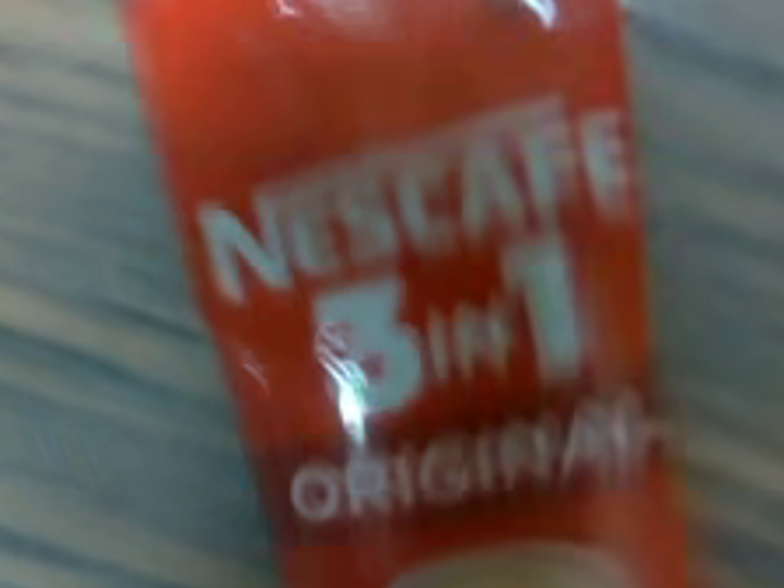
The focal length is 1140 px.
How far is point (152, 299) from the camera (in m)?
0.091
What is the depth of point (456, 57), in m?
0.081
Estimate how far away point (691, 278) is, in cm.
8.5
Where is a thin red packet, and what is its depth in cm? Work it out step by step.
Pixel: (383, 57)
Edges: (276, 529), (668, 450)
Apparent size = √((668 - 276)² + (529 - 450)²) = 400 px
Real size ≈ 3.0 cm
Depth = focal length · real size / apparent size = 1140 · 3.0 / 400 = 8.6 cm
